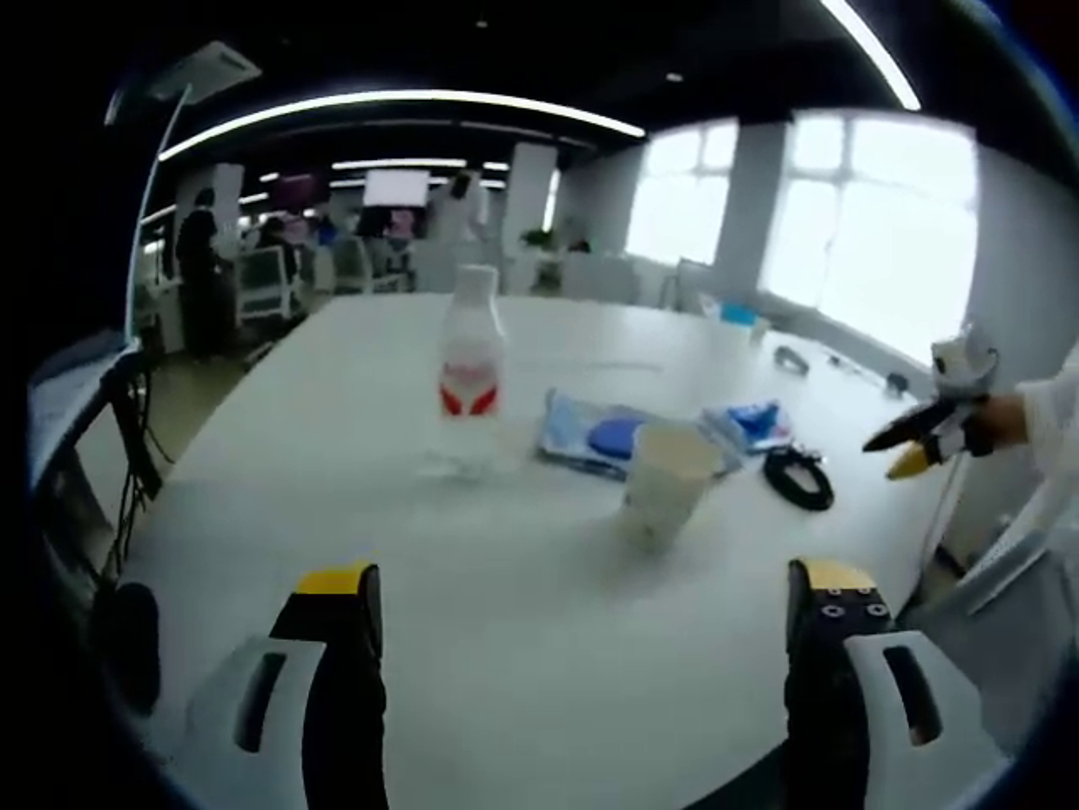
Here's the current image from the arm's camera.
Operator: How wide must the gripper open to fit around the cup at (671, 464), in centimeters? Reply in plain English.
Robot: For the cup at (671, 464), the width is 5.4 cm.
Operator: the bottle at (474, 336) how wide
[centimeters] Reply in plain English.
Robot: The real width of the bottle at (474, 336) is roughly 4.7 cm.
Operator: What's the physical length of the cup at (671, 464), in centimeters? Reply in plain English.
Robot: At full length, the cup at (671, 464) measures close to 9.8 cm.
Operator: Report the point-to-point distance between the cup at (671, 464) and the bottle at (474, 336). [centimeters] Reply in plain English.
Robot: The direct distance between the cup at (671, 464) and the bottle at (474, 336) works out to 16.6 cm.
